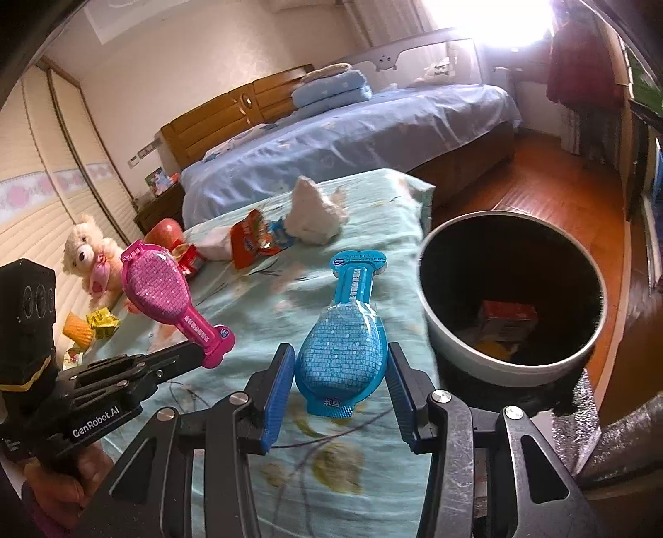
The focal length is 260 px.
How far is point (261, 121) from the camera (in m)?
2.11
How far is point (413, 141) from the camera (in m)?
0.72
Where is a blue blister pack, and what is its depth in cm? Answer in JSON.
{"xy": [346, 346], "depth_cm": 11.0}
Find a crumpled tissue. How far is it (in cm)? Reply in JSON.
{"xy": [315, 215], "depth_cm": 25.3}
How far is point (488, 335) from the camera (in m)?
0.29
